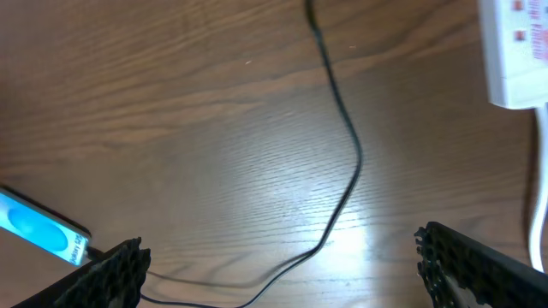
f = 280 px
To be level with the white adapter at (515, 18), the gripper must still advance 6.3 inches.
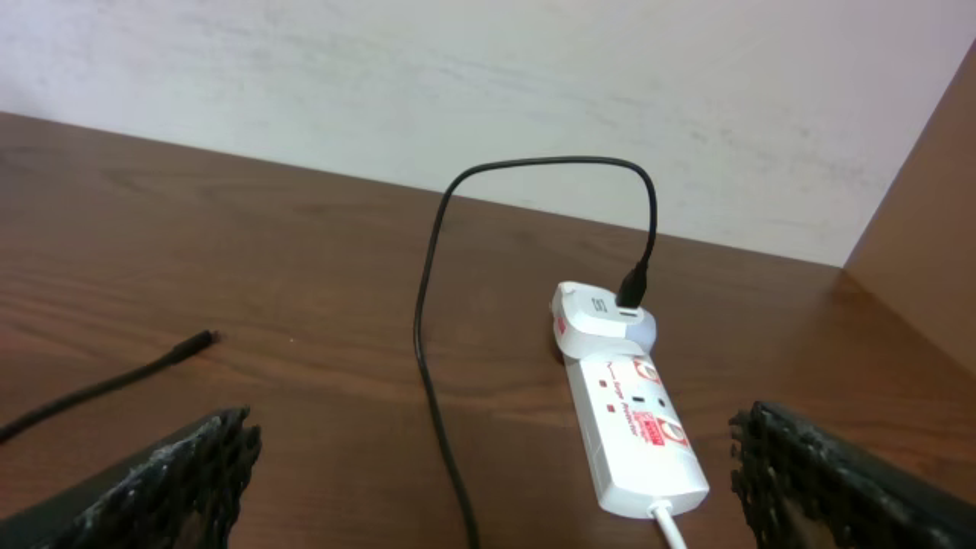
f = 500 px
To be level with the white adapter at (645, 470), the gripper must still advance 5.5 inches.
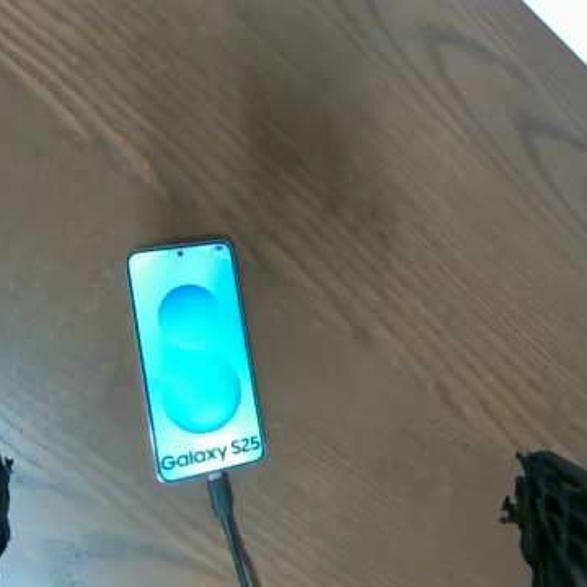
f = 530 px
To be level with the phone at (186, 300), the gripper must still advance 9.1 inches.
